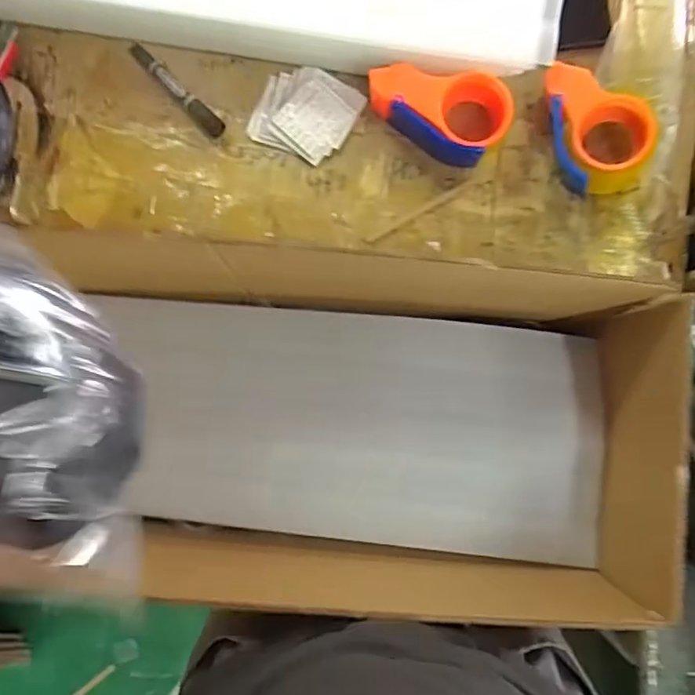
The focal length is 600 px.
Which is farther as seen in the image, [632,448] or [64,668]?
[64,668]

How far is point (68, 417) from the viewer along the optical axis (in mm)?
329

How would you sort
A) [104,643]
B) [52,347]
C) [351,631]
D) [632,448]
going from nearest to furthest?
[52,347] < [351,631] < [632,448] < [104,643]

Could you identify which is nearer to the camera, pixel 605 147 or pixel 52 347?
pixel 52 347

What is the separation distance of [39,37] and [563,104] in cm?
58.5

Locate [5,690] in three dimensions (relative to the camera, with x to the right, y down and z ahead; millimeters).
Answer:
(-749, 750, 1321)

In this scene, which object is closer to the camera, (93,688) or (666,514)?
(666,514)

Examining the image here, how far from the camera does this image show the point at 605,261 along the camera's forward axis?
669 millimetres

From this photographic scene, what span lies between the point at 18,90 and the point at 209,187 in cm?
24.2

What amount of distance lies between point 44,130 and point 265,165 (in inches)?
10.07

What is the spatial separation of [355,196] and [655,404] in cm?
37.8

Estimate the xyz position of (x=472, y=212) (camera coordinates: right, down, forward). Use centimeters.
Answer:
(14.1, -15.3, 68.1)

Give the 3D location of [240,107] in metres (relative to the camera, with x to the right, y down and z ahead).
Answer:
(-0.123, -0.275, 0.693)

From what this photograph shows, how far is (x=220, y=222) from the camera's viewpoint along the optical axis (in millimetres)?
680

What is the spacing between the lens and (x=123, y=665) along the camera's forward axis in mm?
1354

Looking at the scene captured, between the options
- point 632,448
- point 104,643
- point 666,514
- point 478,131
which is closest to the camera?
point 666,514

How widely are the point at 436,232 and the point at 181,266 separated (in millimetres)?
276

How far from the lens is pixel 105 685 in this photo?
134.8 cm

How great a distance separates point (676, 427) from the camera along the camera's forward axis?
54.1 cm

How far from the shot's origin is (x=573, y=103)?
0.625m

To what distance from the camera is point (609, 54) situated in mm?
670

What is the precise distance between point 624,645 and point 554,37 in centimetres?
70.7

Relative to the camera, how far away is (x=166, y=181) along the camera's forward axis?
2.233 feet
